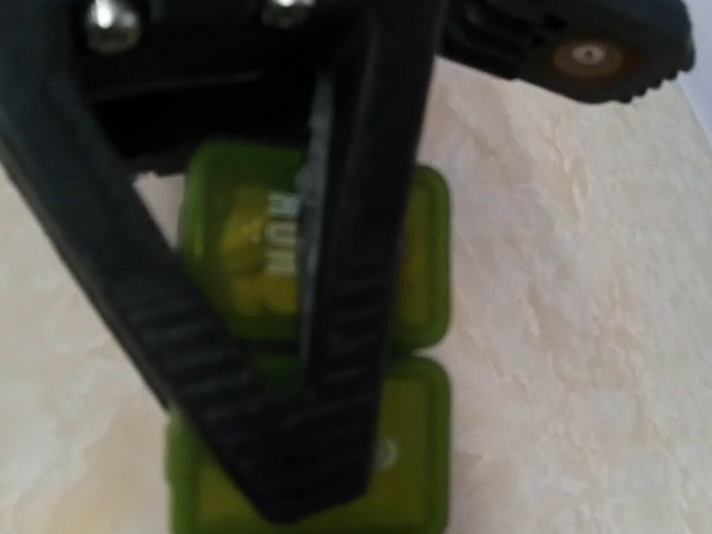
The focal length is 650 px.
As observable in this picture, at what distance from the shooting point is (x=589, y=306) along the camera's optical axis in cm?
32.6

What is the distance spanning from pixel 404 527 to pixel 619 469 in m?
0.245

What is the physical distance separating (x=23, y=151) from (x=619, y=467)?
0.994 feet

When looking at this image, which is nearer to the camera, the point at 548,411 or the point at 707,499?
the point at 548,411

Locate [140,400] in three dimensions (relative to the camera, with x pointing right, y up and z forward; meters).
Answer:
(-0.069, -0.043, 0.198)

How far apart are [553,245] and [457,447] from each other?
0.424 feet

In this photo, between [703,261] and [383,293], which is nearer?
[383,293]

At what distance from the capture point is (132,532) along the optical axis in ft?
0.596

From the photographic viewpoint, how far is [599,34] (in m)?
0.122

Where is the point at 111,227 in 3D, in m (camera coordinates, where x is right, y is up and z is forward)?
(-0.027, 0.004, 0.068)

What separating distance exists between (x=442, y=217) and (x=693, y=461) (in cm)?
30.7

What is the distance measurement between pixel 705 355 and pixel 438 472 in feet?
1.119

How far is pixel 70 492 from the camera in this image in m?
0.177

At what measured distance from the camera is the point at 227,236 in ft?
0.287

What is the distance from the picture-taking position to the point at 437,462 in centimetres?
9.2

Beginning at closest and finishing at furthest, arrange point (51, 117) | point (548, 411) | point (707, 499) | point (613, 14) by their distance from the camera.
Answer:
point (51, 117)
point (613, 14)
point (548, 411)
point (707, 499)

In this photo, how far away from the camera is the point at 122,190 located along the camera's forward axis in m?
0.068

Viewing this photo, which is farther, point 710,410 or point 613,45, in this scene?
point 710,410

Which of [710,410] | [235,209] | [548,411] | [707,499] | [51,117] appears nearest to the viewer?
[51,117]

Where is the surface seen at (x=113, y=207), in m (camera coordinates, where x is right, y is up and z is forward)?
(-0.026, 0.006, 0.067)

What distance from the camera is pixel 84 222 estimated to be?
0.066m

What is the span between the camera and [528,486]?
0.862ft

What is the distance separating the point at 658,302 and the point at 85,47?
36.1 centimetres
